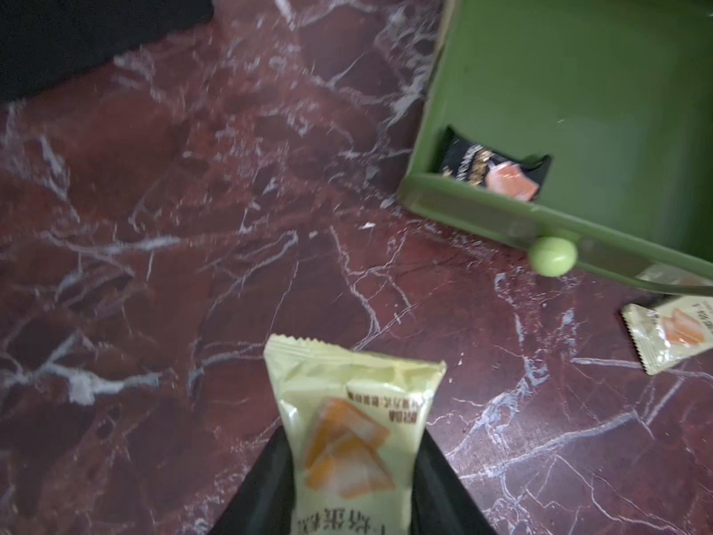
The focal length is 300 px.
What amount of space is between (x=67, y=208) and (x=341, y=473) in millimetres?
312

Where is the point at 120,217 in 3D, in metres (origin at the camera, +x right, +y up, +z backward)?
(-0.203, 0.040, -0.252)

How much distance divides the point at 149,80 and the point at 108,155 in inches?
3.19

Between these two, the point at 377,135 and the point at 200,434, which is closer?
the point at 200,434

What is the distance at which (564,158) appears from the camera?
0.710 feet

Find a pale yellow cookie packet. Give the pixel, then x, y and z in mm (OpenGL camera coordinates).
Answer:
(352, 440), at (-1, -46, -86)

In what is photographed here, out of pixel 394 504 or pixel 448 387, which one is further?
pixel 448 387

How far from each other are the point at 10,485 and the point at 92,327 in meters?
0.109

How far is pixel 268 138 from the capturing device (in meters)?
0.278

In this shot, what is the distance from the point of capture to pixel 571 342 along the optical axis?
0.256 m

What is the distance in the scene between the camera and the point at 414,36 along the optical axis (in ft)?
1.038

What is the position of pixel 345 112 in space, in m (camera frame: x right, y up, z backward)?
(-0.011, 0.141, -0.290)

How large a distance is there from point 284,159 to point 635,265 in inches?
10.28

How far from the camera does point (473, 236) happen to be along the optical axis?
0.270 meters

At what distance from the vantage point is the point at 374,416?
8.2 centimetres

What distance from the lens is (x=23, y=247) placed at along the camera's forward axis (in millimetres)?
240

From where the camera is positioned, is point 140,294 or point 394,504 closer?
point 394,504

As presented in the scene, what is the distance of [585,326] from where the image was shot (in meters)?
0.260
